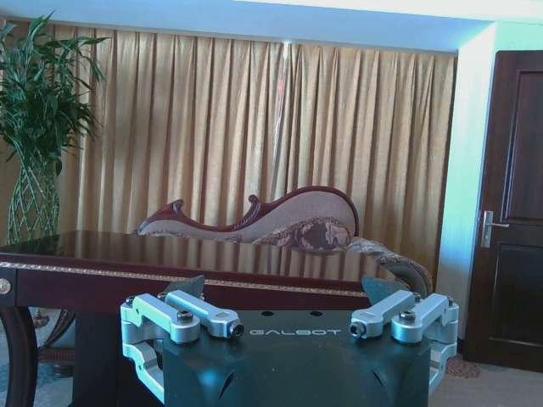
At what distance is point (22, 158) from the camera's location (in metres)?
2.318

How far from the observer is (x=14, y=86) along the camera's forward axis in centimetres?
221.1

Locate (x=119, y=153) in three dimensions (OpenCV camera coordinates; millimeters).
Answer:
(-1366, -475, 3042)

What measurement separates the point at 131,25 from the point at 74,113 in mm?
923

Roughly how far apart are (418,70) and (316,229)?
192.4cm

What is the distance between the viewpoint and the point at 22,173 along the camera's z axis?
7.626 ft

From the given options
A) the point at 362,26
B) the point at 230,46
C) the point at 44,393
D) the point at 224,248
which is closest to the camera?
the point at 224,248

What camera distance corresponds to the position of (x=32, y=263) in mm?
932

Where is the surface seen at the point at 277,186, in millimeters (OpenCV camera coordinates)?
(84, -170, 3047)

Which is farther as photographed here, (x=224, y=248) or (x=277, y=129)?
(x=277, y=129)

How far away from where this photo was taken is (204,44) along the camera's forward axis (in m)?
2.993

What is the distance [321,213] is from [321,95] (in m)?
1.228

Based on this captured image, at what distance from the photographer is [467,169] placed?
2.370m

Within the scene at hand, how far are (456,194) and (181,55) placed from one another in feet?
8.549

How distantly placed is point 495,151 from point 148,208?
2759 millimetres

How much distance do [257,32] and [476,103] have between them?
5.701 ft

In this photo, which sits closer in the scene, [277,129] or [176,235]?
[176,235]

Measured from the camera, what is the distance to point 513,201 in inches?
82.32

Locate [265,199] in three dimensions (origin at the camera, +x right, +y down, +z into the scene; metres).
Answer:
(-0.016, -0.053, 3.057)

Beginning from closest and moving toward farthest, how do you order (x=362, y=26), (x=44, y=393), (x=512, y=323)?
(x=44, y=393) < (x=512, y=323) < (x=362, y=26)

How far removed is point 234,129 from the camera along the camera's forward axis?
3.022 metres

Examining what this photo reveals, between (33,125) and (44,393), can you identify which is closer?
(44,393)

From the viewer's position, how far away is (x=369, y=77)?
3032 mm
